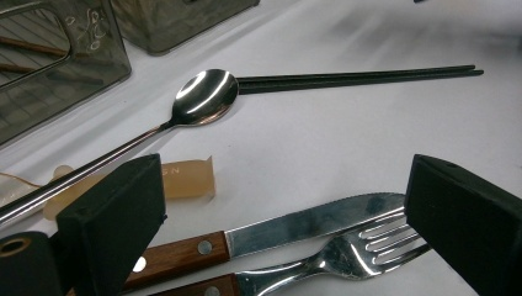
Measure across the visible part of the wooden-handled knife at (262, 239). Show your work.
True size ≈ 1.3 cm
Edges: (258, 222), (266, 250)
Size in pixels = √((266 − 258)² + (250 − 222)²) = 29 px
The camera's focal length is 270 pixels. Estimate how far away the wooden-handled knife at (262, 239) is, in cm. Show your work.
Distance from the camera = focal length × true size ÷ size in pixels = 270 × 1.3 ÷ 29 = 12.1 cm
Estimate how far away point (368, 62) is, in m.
0.24
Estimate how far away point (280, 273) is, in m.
0.12
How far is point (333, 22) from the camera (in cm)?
28.2
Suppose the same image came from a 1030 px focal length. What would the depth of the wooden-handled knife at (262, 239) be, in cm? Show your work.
Distance from the camera = focal length × true size ÷ size in pixels = 1030 × 1.3 ÷ 29 = 46.2 cm
